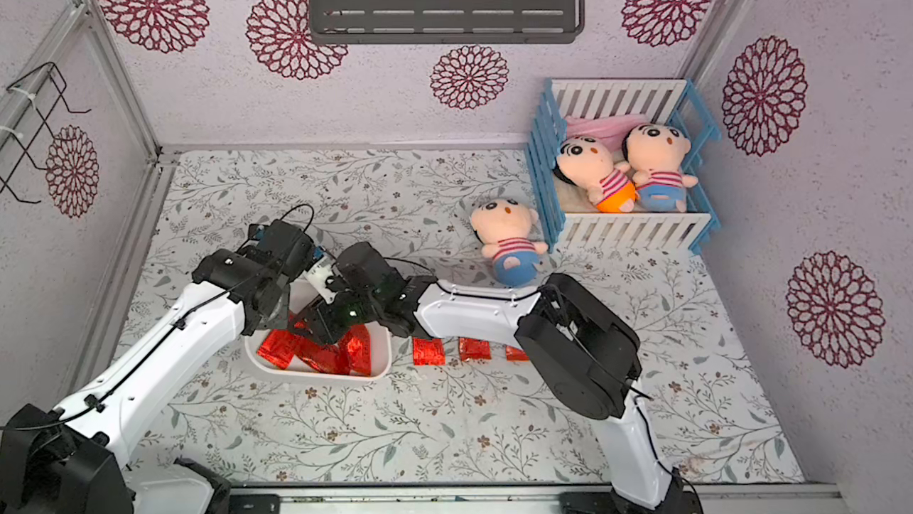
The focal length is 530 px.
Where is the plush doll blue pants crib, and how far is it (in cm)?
(658, 152), 101.7 cm
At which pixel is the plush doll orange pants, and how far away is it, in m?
(587, 161), 1.028 m
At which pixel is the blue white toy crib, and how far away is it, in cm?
(614, 165), 104.7 cm
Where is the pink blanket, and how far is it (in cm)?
(614, 131), 112.2 cm
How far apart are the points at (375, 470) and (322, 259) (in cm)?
32.9
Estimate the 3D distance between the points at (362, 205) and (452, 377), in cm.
40.7
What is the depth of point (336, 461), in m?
0.813
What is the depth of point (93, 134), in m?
1.049
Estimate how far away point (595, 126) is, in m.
1.130
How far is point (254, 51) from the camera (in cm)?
108.7
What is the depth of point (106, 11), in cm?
101.0
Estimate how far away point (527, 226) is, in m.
1.013
